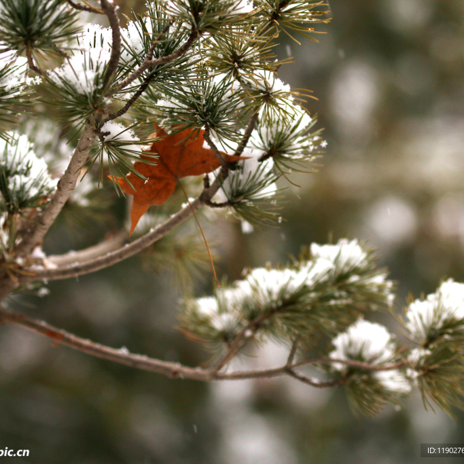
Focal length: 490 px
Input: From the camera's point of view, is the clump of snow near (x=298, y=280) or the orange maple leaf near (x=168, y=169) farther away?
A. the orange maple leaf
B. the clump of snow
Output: B
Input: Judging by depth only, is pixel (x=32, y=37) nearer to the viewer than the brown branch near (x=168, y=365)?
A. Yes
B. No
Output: A
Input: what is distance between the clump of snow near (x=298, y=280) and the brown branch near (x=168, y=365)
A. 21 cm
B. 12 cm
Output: B
